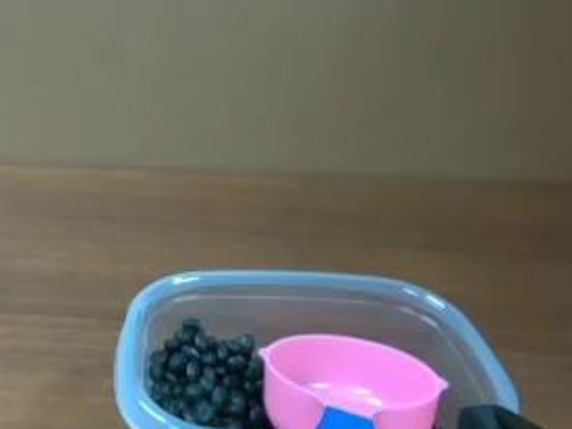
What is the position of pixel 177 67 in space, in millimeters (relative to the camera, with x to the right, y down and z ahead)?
(-97, -131, 587)

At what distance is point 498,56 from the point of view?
63.2 centimetres

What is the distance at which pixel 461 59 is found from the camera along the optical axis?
627mm

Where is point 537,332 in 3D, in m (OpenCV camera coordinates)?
(0.155, 0.074, 0.471)

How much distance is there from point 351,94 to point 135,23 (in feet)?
0.665

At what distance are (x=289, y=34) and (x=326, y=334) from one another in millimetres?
321

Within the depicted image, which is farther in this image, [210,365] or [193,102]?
[193,102]

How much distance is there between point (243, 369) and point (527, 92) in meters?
0.437

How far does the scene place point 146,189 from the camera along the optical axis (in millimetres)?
581

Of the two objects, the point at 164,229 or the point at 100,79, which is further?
the point at 100,79

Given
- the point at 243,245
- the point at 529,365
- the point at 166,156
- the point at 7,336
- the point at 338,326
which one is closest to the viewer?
the point at 338,326

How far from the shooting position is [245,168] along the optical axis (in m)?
0.643

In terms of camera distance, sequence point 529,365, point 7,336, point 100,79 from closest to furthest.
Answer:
point 7,336
point 529,365
point 100,79

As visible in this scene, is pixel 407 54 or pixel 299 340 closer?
pixel 299 340

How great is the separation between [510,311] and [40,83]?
16.33 inches

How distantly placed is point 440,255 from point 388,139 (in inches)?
5.87

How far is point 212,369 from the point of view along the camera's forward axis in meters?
0.323

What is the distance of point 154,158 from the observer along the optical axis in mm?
623

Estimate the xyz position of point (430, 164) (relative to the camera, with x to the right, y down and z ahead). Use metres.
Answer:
(0.130, -0.047, 0.671)

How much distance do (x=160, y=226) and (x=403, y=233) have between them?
0.635 feet

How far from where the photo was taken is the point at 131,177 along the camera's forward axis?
60.4cm

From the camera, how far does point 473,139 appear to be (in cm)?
66.6

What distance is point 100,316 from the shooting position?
416 mm
